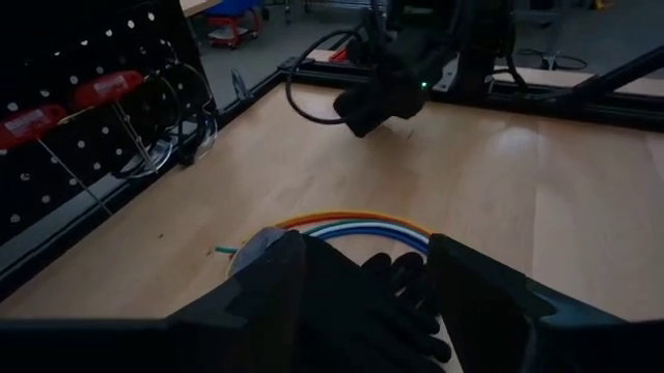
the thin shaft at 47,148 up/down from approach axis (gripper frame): Down: 2.6 cm.
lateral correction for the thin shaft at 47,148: Left: 32.1 cm.
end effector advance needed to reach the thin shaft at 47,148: 25.4 cm.
